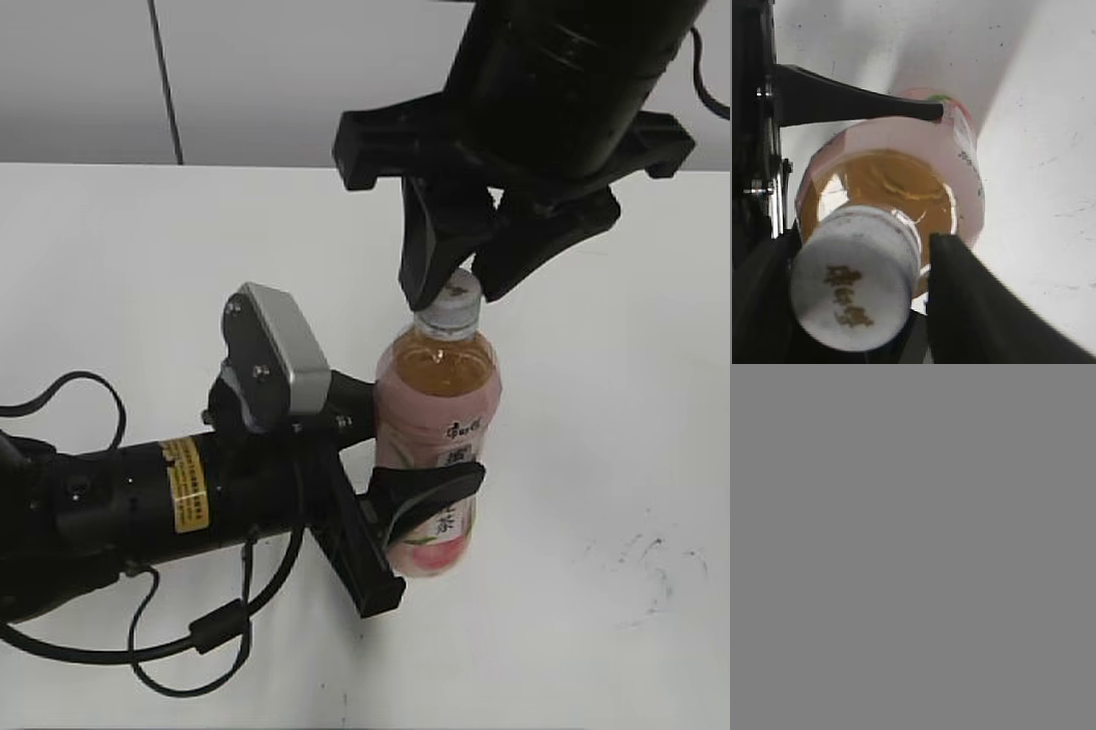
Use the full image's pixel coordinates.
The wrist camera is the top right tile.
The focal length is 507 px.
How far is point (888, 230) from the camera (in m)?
0.117
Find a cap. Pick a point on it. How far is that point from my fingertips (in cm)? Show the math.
Where the fingertips would meet: pixel (859, 274), depth: about 12.1 cm
Cap: pixel (852, 285), depth: about 11.2 cm
Ahead = object depth - fingertip depth = 11.2 - 12.1 = -0.9 cm
Right of the fingertips: about -0.1 cm
Down from the fingertips: about 0.1 cm
Straight-line distance = sqrt(ahead^2 + right^2 + down^2) = sqrt((-0.9)^2 + (-0.1)^2 + 0.1^2) = 0.9 cm
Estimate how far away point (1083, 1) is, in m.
0.290
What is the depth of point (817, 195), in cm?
15.6
